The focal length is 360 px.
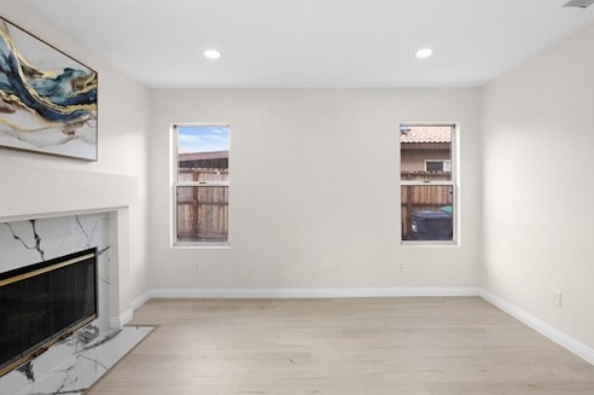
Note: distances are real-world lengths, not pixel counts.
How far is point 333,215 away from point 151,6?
2819mm

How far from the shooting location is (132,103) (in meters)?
3.88

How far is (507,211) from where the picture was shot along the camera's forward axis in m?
3.76

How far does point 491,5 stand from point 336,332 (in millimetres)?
2821

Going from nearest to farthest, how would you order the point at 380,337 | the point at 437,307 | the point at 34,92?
the point at 34,92
the point at 380,337
the point at 437,307

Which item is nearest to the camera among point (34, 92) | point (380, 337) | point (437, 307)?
point (34, 92)

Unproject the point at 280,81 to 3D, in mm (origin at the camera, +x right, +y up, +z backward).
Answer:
(-179, 1291, -3995)

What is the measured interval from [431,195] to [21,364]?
165 inches

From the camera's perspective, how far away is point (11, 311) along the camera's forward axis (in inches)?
96.3

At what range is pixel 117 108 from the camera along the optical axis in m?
3.59

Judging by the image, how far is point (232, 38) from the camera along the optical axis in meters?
2.85

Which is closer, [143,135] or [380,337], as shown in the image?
[380,337]

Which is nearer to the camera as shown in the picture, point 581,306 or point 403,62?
point 581,306

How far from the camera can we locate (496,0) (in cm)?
228

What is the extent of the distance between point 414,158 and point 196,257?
2919 millimetres

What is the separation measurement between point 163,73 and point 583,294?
4217mm

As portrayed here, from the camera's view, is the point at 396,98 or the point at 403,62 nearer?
the point at 403,62

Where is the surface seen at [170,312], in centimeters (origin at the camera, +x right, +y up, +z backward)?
(-133, -121, -387)

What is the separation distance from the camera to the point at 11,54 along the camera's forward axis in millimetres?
2206

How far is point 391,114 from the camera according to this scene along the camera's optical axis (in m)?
4.30

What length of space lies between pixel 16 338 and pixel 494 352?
348cm

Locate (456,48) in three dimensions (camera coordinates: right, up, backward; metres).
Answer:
(1.38, 1.28, -3.07)

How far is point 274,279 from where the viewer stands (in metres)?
4.35
